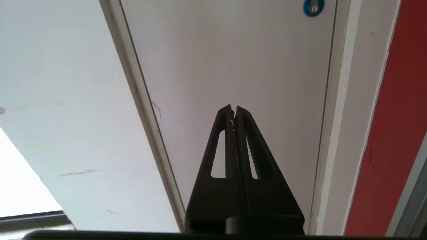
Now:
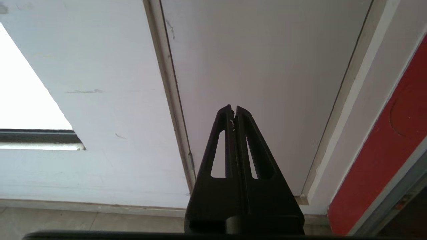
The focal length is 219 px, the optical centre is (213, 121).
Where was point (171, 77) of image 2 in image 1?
[161, 149]
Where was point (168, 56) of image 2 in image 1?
[157, 131]
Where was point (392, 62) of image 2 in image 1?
[359, 116]
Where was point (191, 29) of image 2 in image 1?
[176, 107]
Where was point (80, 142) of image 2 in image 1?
[70, 223]
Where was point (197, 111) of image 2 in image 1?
[189, 177]
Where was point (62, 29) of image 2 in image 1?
[56, 120]
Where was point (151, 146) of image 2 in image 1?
[146, 218]
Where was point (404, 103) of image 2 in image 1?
[379, 151]
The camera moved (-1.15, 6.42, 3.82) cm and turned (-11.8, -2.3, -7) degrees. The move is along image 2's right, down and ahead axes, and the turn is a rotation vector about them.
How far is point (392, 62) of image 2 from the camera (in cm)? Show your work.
In image 1: (359, 116)
Lens distortion: small
Without the rotation = (359, 116) rotated by (11.8, 2.3, 7) degrees = (377, 89)
Parallax in y = 89 - 62 = 27 px
Pixels from centre = 89 - 121 = -32 px
Depth = (focal length * move down - pixels from centre * move ahead) / parallax = (219 * 6.42 - (-32) * 3.82) / 27 = (1405.98 - (-122.24)) / 27 = 1528.22 / 27 = 56.6 cm
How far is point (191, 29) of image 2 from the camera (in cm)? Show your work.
In image 1: (176, 107)
Lens distortion: small
Without the rotation = (176, 107) rotated by (11.8, 2.3, 7) degrees = (189, 57)
Parallax in y = 57 - 29 = 28 px
Pixels from centre = 57 - 121 = -64 px
Depth = (focal length * move down - pixels from centre * move ahead) / parallax = (219 * 6.42 - (-64) * 3.82) / 28 = (1405.98 - (-244.48)) / 28 = 1650.46 / 28 = 58.9 cm
